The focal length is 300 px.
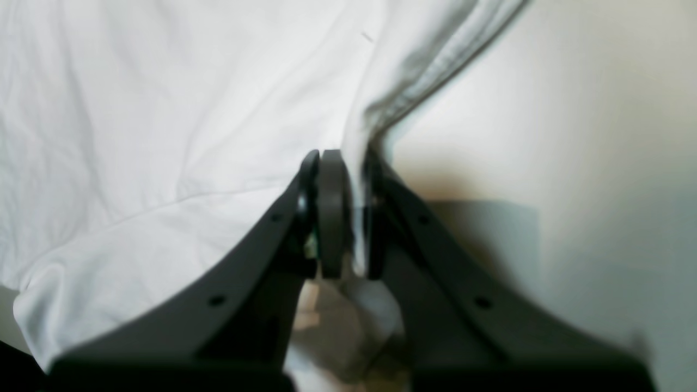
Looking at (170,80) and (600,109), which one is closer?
(600,109)

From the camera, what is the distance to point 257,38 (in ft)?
0.495

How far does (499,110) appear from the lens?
12.0 cm

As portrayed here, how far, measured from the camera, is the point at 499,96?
0.392ft

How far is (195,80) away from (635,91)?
0.198 metres

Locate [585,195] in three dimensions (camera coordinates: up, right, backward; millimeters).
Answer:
(0, 92, -115)

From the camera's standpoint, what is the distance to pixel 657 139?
10.7cm

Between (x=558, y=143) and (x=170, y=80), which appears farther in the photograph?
(x=170, y=80)

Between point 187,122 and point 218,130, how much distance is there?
0.022m

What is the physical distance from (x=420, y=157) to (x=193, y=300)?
102mm

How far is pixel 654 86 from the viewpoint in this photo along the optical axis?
0.347ft

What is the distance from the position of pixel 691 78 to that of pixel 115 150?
0.273 m

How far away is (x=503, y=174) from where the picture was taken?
0.402ft

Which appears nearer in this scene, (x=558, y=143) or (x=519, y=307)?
(x=519, y=307)

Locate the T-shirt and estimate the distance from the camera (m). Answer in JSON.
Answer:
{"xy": [164, 109], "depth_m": 0.170}

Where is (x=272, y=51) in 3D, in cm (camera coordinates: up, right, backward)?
(7.3, -3.9, -15.0)

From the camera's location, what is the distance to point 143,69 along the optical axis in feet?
0.554

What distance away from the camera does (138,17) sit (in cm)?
16.3
